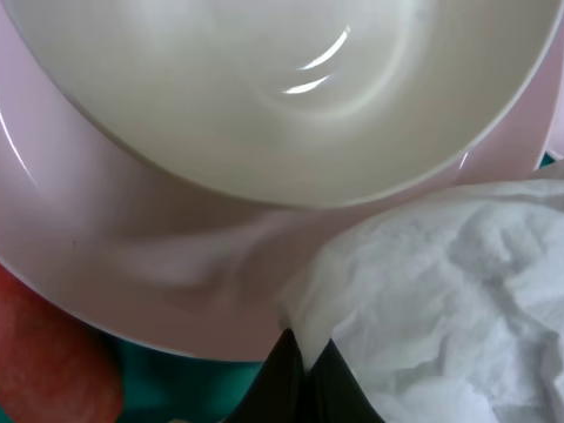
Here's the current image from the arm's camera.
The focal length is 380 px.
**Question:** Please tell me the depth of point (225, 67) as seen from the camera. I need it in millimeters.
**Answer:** approx. 120mm

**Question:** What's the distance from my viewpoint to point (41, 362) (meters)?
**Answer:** approx. 0.110m

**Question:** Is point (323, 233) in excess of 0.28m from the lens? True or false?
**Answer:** false

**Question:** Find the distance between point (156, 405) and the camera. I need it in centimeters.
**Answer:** approx. 14.3cm

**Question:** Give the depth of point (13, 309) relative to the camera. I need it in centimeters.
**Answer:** approx. 10.9cm

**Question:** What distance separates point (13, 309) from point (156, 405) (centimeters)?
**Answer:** approx. 6.3cm

